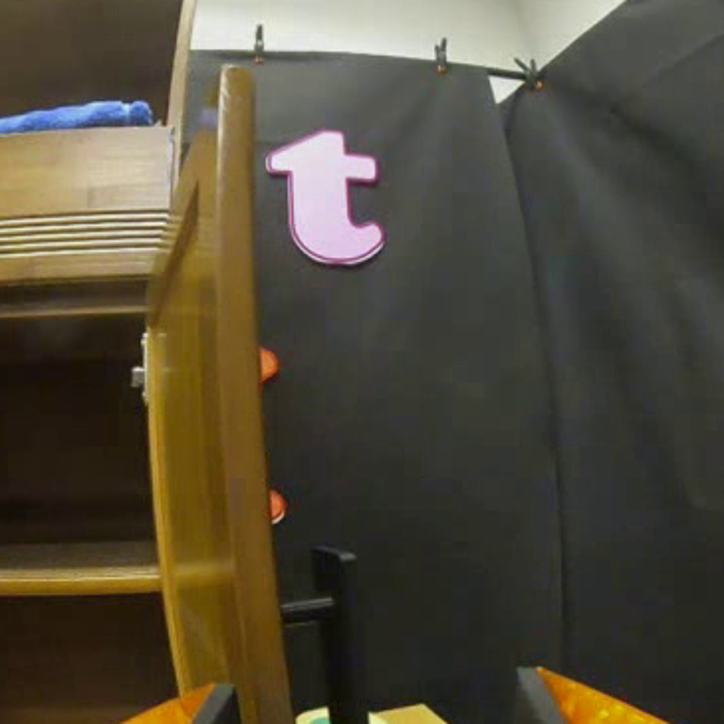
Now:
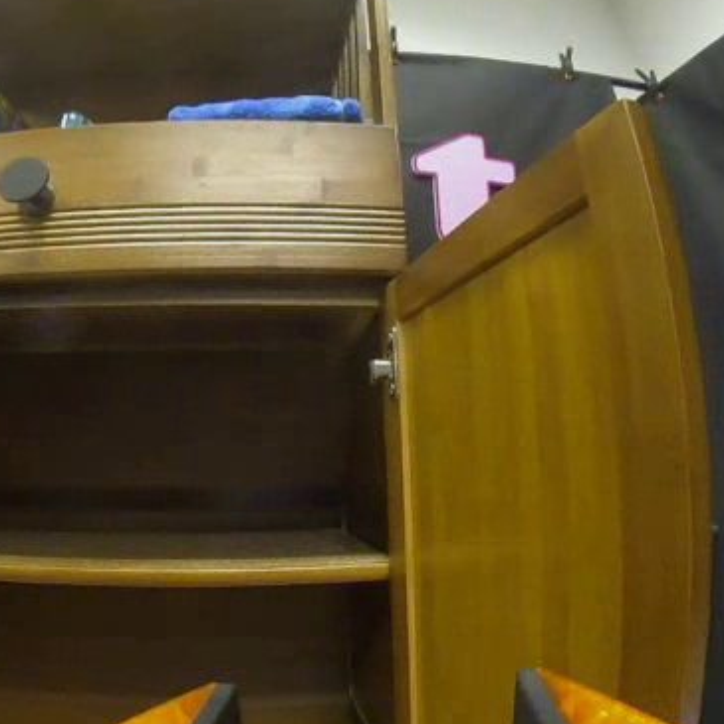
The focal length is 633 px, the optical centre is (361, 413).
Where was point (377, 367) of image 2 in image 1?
[136, 375]
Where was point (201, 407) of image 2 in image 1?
[38, 419]
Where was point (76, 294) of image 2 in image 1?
out of view
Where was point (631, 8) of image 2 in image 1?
out of view
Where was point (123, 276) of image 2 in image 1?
out of view
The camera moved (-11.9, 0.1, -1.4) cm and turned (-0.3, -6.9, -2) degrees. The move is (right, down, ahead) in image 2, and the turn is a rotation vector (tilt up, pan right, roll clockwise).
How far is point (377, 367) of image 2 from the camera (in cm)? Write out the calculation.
Match in image 1: (136, 375)
Lens distortion: too large to triangulate
Depth by eye ≈ 48.2 cm
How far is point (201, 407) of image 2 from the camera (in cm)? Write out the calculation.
Match in image 1: (38, 419)
Lens distortion: too large to triangulate
Depth by eye ≈ 82.5 cm
